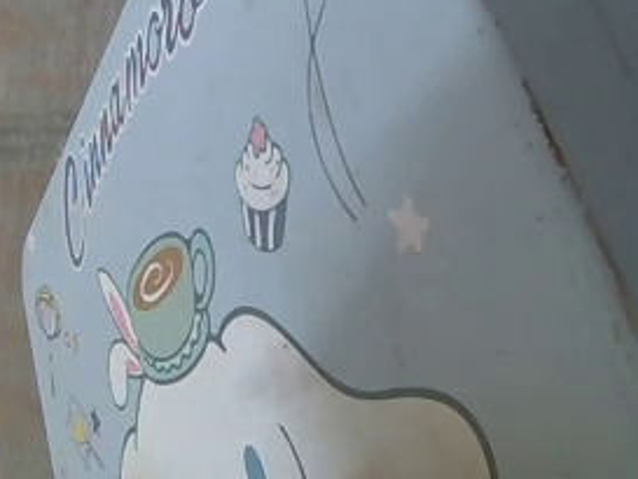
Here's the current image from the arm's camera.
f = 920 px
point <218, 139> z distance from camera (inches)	5
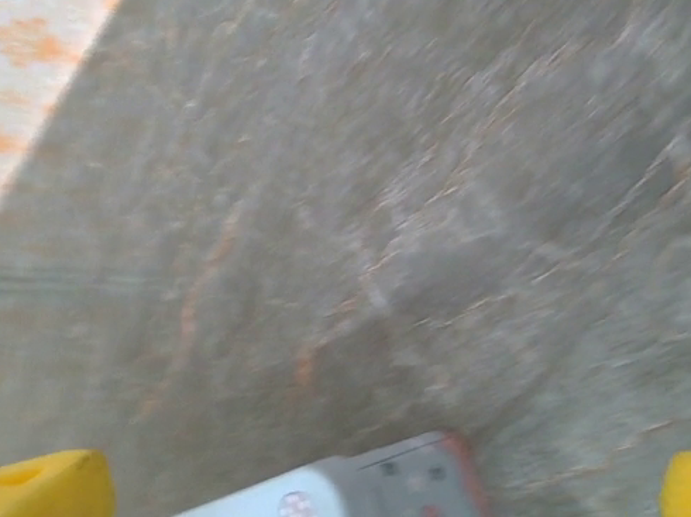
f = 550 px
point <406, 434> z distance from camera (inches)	9
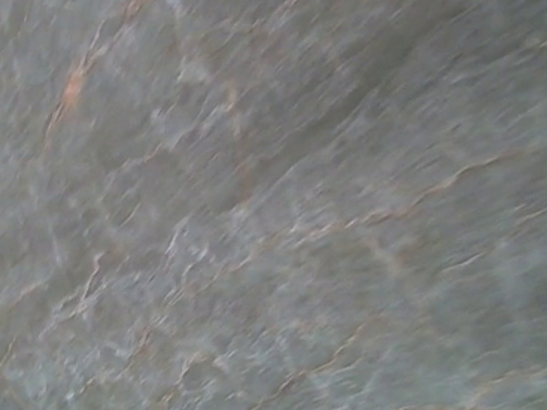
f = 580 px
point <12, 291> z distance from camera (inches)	10
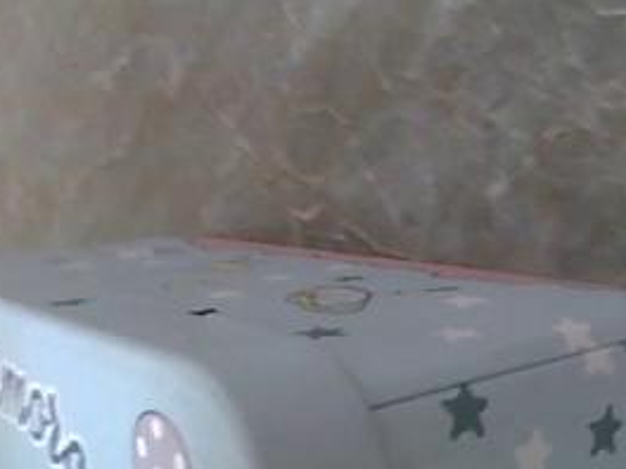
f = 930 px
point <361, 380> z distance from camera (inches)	4
